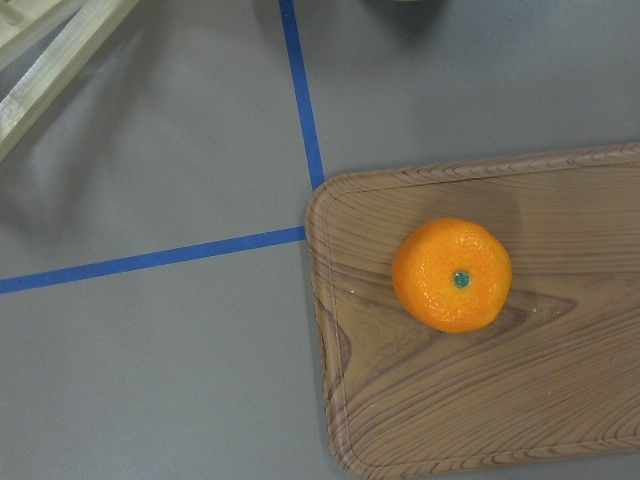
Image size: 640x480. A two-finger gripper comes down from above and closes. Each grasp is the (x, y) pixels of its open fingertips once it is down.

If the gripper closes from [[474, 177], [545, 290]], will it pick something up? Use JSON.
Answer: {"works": false, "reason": "misses"}

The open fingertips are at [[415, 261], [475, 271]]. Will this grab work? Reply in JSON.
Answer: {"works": false, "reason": "too_narrow"}

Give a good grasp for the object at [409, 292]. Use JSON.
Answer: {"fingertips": [[435, 342], [453, 204]]}

